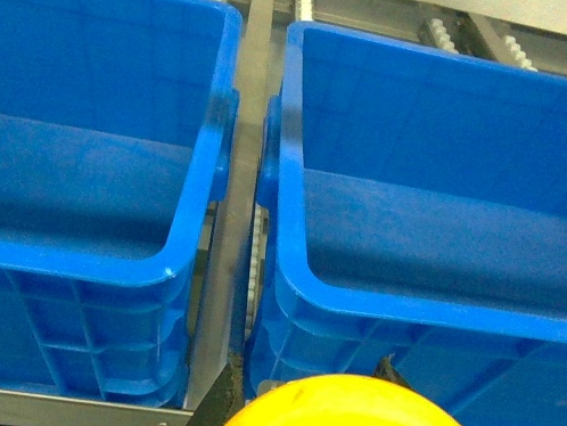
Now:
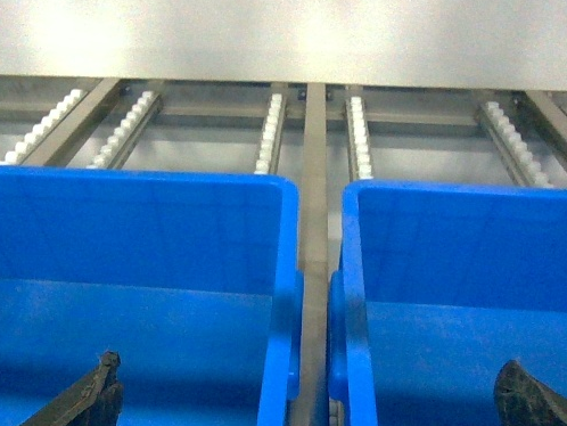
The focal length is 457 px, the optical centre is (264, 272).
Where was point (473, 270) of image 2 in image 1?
[402, 142]
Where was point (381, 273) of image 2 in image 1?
[315, 135]
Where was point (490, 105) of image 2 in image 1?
[434, 22]
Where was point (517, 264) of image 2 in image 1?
[443, 140]
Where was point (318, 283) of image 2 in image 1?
[251, 142]
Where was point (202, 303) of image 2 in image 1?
[126, 148]
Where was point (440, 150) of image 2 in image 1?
hidden
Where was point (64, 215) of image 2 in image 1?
out of view
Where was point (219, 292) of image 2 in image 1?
[146, 140]
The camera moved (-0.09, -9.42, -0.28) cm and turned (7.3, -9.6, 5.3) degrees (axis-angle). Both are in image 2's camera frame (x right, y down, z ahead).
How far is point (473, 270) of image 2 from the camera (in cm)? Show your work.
In image 1: (402, 142)
Lens distortion: small
With the camera's turn undone = (402, 142) rotated by (-7.3, 9.6, -5.3) degrees = (474, 181)
Disparity in y = 181 - 270 = -89 px
Pixels from centre = 181 - 272 = -91 px
Depth = (focal length · move down - pixels from centre · move ahead) / disparity = (457 · (-9.42) - (-91) · (-0.28)) / (-89) = (-4304.94 - 25.48) / (-89) = -4330.42 / (-89) = 48.7 cm
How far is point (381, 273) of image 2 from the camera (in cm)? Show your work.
In image 1: (315, 135)
Lens distortion: small
With the camera's turn undone = (315, 135) rotated by (-7.3, 9.6, -5.3) degrees = (382, 186)
Disparity in y = 186 - 273 = -87 px
Pixels from centre = 186 - 272 = -86 px
Depth = (focal length · move down - pixels from centre · move ahead) / disparity = (457 · (-9.42) - (-86) · (-0.28)) / (-87) = (-4304.94 - 24.08) / (-87) = -4329.02 / (-87) = 49.8 cm
